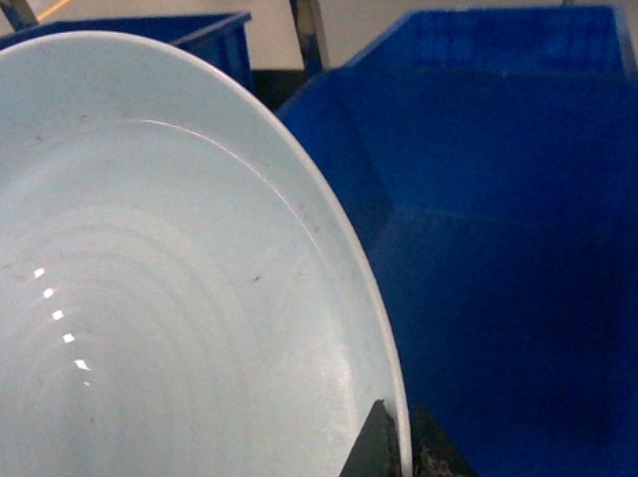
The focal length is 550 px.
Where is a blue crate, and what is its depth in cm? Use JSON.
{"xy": [457, 30], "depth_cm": 91.0}
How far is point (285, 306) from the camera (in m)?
0.114
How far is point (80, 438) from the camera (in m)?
0.135
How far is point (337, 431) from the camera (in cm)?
10.5
